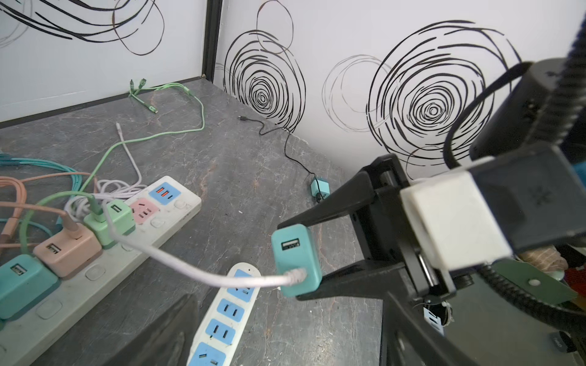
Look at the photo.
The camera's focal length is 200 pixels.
Trimming the image upward from its lower edge, which of the teal charger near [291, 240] or the short power strip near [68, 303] is the last to be trimmed off?
the teal charger
As the wrist camera sees it, which direction, right or left, takes the gripper away from contact with the plug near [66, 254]?
right
To grab the short power strip, should the gripper move toward the left or right side of the image?
left
Suppose the teal charger got nudged directly toward the short power strip. Would it move to the right or left in the image?
left
Which way should the camera turn, left or right, for the plug to still be visible after whatever is at the centre of the current view has left the frame?
left
